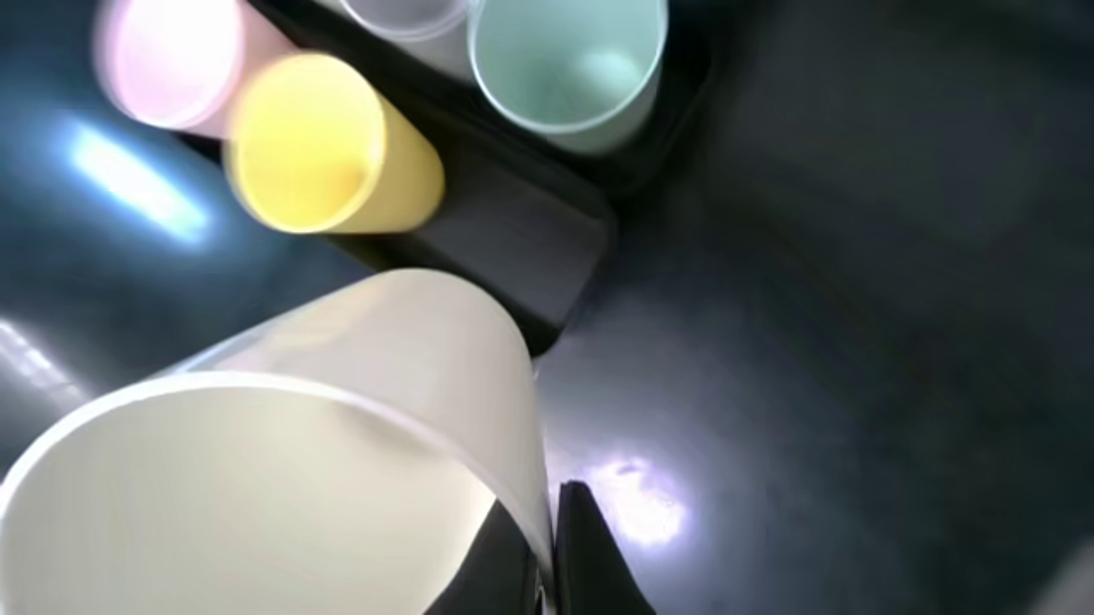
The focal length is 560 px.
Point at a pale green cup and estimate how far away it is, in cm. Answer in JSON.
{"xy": [564, 52], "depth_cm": 26.4}
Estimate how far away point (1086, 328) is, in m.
0.238
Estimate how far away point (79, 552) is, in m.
0.089
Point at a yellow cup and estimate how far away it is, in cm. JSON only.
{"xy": [335, 171], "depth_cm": 27.1}
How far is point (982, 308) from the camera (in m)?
0.247
